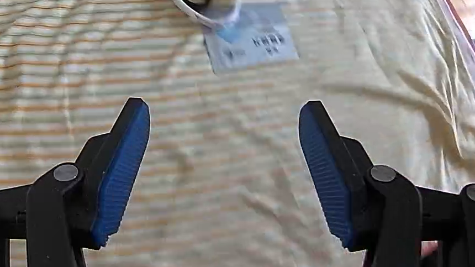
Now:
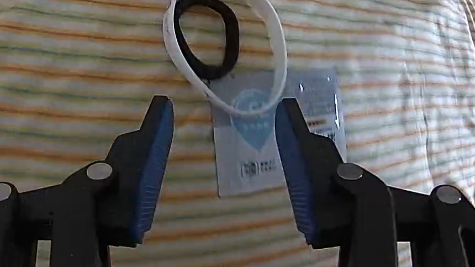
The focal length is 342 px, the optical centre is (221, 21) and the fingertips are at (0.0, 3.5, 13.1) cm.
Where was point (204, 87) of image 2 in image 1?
[195, 13]
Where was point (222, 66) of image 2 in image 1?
[205, 3]
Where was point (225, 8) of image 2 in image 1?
out of view
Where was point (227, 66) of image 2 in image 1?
[207, 4]
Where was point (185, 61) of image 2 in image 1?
[184, 3]
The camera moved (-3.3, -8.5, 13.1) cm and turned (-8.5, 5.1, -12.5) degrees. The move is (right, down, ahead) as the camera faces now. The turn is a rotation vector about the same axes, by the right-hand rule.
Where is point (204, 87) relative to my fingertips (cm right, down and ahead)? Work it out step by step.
In image 1: (195, 13)
Lens distortion: small
With the camera's turn undone = (195, 13) rotated by (8.5, -5.1, 12.5) degrees = (172, -47)
Shift in y = -47 − 87 = -134 px
Pixels from centre = -47 − 21 = -68 px
Depth = (focal length × move down − pixels from centre × move ahead) ÷ shift = (342 × (-8.5) − (-68) × 13.1) ÷ (-134) = (-2907 − (-890.8)) ÷ (-134) = -2016.2 ÷ (-134) = 15.0 cm
Right of the camera = (x − centre x) × depth ÷ focal length = (204 − 221) × 15.0 ÷ 342 = -0.7 cm
Down from the camera = (y − centre y) × depth ÷ focal length = (87 − 21) × 15.0 ÷ 342 = 2.9 cm
From the fingertips = (right, down, depth) − fingertips = (-0.7, 2.9, 15.0) − (0.0, 3.5, 13.1) = (-0.7, -0.6, 1.9) cm
Between the fingers? no
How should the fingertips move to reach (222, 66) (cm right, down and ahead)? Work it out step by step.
In image 1: (205, 3)
Lens distortion: small
With the camera's turn undone = (205, 3) rotated by (8.5, -5.1, 12.5) degrees = (184, -55)
Shift in y = -55 − 66 = -121 px
Pixels from centre = -55 − 21 = -76 px
Depth = (focal length × move down − pixels from centre × move ahead) ÷ shift = (342 × (-8.5) − (-76) × 13.1) ÷ (-121) = (-2907 − (-995.6)) ÷ (-121) = -1911.4 ÷ (-121) = 15.8 cm
Right of the camera = (x − centre x) × depth ÷ focal length = (222 − 221) × 15.8 ÷ 342 = 0.0 cm
Down from the camera = (y − centre y) × depth ÷ focal length = (66 − 21) × 15.8 ÷ 342 = 2.1 cm
From the fingertips = (right, down, depth) − fingertips = (0.0, 2.1, 15.8) − (0.0, 3.5, 13.1) = (0.0, -1.4, 2.7) cm
Between the fingers? no
